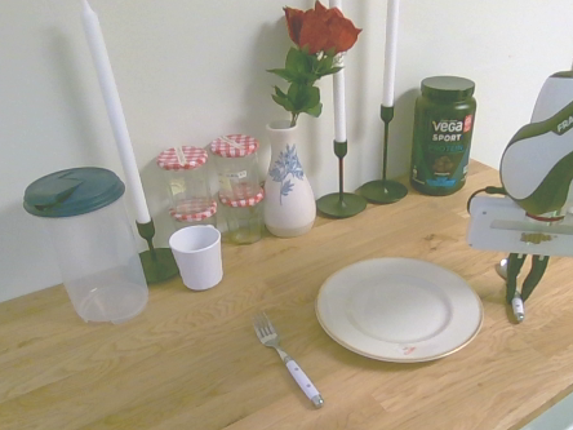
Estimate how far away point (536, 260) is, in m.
0.764
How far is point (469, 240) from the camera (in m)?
0.757
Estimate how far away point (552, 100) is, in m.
0.614
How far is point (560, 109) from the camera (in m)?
0.611
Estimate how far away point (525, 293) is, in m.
0.802
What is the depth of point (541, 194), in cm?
54.5
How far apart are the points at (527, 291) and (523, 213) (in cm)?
14.2
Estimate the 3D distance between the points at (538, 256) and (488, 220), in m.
0.101
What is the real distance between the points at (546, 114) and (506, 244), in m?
0.195
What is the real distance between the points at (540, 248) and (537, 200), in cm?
21.0
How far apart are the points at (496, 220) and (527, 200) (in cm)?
17.3
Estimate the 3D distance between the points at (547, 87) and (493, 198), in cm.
16.1
